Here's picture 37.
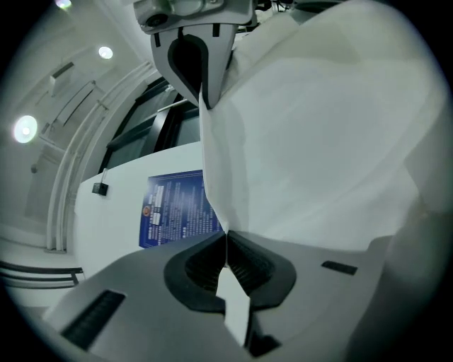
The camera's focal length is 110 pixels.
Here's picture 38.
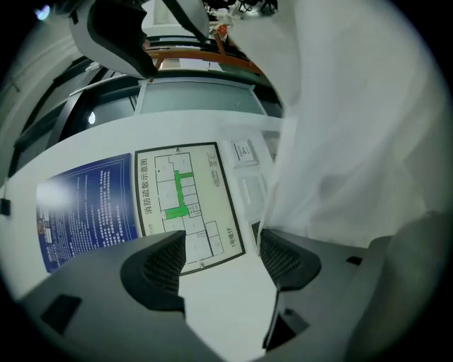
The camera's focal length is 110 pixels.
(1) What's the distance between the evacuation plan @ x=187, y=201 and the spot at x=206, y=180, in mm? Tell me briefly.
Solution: Approximately 65 mm.
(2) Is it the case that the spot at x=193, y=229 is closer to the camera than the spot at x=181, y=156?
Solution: Yes.
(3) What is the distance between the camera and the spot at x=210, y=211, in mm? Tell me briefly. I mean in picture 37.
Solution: Approximately 311 mm.
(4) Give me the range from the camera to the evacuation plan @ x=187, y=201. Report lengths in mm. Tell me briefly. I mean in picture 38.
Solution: 226 mm or so.
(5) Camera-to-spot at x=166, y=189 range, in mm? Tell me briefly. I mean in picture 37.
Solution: Somewhere near 376 mm.
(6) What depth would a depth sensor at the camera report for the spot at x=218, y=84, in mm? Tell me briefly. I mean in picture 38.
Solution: 982 mm or so.
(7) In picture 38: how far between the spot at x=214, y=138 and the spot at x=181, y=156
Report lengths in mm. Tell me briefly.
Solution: 106 mm
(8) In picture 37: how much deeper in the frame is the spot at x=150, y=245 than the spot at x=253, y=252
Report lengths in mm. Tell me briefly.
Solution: Looks like 249 mm.
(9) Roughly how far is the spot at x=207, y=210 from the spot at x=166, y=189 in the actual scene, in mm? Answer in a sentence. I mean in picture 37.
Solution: I'd say 191 mm.
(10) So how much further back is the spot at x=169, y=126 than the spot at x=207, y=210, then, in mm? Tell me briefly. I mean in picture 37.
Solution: Estimated 771 mm.
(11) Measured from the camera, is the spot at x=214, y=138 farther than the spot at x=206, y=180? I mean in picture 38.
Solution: Yes.
